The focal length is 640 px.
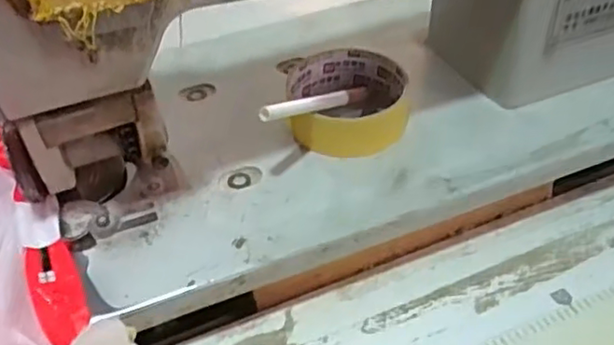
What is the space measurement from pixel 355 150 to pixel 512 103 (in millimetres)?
115

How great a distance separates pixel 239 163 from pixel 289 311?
3.85 inches

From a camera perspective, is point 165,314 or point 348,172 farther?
point 348,172

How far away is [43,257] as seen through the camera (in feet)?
1.140

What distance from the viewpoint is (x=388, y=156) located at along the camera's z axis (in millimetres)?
403

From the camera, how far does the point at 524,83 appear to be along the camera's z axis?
42.2 centimetres

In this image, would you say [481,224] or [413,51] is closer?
[481,224]

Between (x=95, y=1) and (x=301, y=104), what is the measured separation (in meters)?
0.139

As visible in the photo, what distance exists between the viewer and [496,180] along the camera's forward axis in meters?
0.381

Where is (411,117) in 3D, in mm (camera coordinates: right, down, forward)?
(70, -37, 431)

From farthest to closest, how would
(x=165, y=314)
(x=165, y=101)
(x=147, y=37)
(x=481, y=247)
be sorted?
(x=165, y=101) → (x=481, y=247) → (x=165, y=314) → (x=147, y=37)

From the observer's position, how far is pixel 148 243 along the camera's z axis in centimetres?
36.0

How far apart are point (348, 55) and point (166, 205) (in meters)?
0.165

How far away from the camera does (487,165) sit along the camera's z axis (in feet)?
1.284

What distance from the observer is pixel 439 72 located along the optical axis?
0.480 m

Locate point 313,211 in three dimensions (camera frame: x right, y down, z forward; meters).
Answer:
(0.004, 0.023, 0.372)

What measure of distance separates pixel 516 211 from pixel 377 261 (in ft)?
0.353

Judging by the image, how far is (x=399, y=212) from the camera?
368mm

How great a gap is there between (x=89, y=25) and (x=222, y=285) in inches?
5.92

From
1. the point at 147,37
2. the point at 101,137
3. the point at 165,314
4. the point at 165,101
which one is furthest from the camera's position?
the point at 165,101

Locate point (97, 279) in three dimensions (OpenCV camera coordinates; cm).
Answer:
(-11.3, 5.7, 34.2)

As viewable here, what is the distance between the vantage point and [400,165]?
0.397 m
